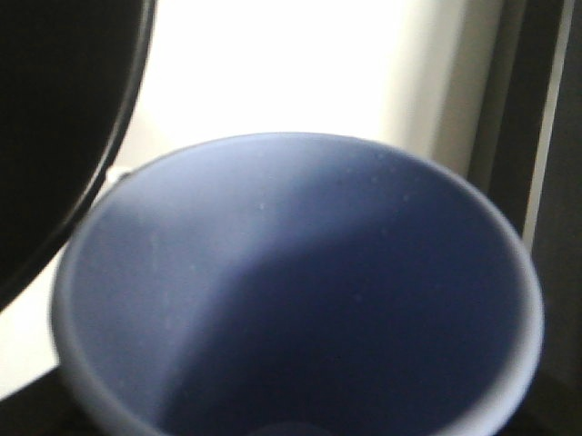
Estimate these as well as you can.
| estimated depth of pixel 28,189 (cm) | 13.1 |
| depth of pixel 245,237 (cm) | 11.5 |
| spatial distance pixel 245,237 to pixel 564,197 (cm) | 23.8 |
| depth to pixel 426,360 (cm) | 9.9 |
| pixel 290,172 vs pixel 564,197 nearer | pixel 290,172 |
| viewer distance to pixel 214,239 (cm) | 11.0 |
| pixel 453,139 range from camera (cm) | 32.5 |
